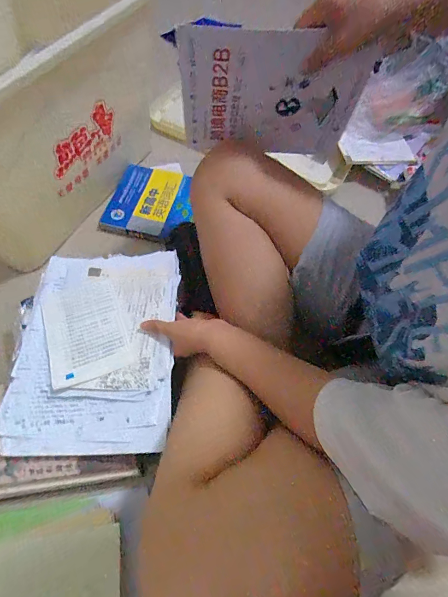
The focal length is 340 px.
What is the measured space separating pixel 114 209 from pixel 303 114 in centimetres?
41.2

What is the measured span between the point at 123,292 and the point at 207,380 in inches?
7.68

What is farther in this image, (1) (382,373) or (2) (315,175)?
(2) (315,175)

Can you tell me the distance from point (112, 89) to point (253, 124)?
281 millimetres

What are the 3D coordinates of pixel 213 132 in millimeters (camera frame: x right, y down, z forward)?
(-16, -240, 492)

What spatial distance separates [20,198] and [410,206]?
1.882 feet

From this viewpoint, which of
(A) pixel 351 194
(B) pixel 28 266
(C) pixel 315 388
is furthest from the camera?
(A) pixel 351 194

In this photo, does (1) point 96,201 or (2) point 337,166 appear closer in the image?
(1) point 96,201

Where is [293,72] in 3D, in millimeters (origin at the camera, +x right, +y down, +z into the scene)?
(83, -271, 406)

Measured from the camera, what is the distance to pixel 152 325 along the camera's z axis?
0.47 meters

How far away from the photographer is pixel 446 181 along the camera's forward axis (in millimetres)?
270

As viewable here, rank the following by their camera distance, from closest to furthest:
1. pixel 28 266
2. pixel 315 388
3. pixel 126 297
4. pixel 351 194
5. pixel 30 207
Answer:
pixel 315 388
pixel 126 297
pixel 30 207
pixel 28 266
pixel 351 194

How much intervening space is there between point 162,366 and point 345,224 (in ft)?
1.05

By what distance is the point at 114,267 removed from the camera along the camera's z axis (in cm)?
53.8

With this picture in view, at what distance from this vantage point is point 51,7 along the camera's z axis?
67.7cm

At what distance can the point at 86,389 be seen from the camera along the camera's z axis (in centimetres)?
44.5

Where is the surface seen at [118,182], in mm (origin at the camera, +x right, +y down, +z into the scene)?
(-222, -244, 712)

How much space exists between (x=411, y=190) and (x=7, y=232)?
2.048ft

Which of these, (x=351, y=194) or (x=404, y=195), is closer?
(x=404, y=195)

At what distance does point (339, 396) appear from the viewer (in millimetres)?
340

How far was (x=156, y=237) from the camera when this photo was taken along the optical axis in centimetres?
67.7

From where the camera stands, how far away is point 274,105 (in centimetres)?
44.6

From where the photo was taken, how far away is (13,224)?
1.947 feet
